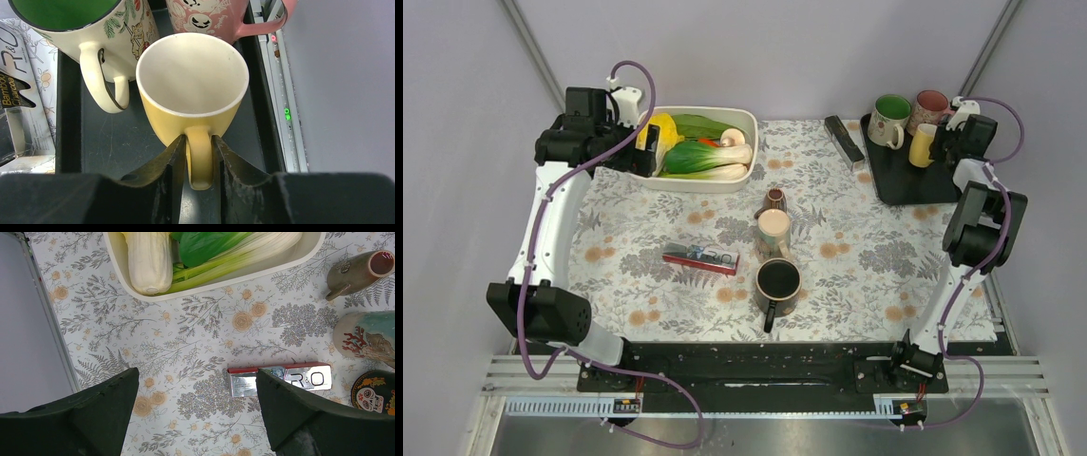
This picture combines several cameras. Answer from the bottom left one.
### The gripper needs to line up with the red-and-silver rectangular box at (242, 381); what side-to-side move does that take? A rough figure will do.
right by 3 inches

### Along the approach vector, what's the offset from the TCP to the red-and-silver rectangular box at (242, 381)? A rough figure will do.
4 inches

